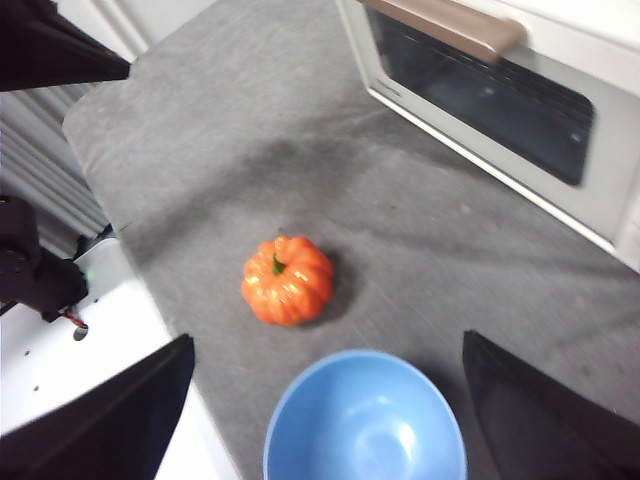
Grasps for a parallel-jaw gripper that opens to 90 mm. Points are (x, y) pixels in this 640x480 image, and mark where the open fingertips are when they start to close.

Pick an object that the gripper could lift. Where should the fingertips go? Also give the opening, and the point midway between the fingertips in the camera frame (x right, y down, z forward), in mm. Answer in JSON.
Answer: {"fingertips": [[249, 314], [326, 250]], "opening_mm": 90, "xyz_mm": [-35, 39, 407]}

